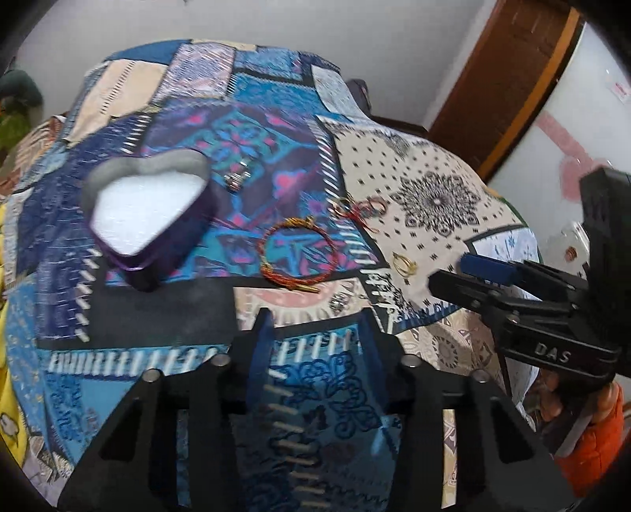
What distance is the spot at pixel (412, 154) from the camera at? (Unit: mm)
The camera is 295 mm from the spot at pixel (412, 154).
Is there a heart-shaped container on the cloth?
Yes, a heart-shaped container is on the cloth.
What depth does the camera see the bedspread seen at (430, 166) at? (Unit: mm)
It's 280 mm away.
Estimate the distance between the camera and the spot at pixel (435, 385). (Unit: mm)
It's roughly 61 mm from the lens.
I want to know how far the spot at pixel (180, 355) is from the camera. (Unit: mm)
100 mm, roughly.
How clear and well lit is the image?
The scene is evenly lit and reasonably clear, though a little soft in the fine details.
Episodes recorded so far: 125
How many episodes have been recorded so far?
125 episodes
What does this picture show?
A black gripper is held over a patchwork cloth with a heart-shaped box and several pieces of jewelry lying on it, while another black gripper labeled DAS reaches in from the right.
